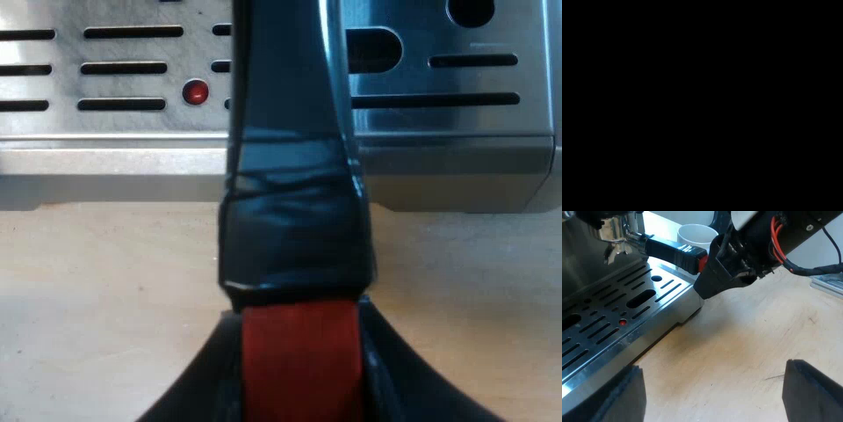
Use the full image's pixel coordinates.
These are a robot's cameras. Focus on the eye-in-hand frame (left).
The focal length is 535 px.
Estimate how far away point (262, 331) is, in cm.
8.9
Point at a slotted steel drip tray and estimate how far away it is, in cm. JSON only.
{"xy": [439, 96], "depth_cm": 21.2}
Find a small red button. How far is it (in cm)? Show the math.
Pixel: (194, 90)
Edge pixels: (195, 79), (195, 105)
Apparent size = 105 - 79 = 26 px
True size ≈ 1.1 cm
Distance = focal length · true size / apparent size = 535 · 1.1 / 26 = 22.6 cm
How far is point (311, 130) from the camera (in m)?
0.096
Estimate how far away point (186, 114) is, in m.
0.219
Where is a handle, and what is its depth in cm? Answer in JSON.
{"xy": [294, 131], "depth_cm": 9.6}
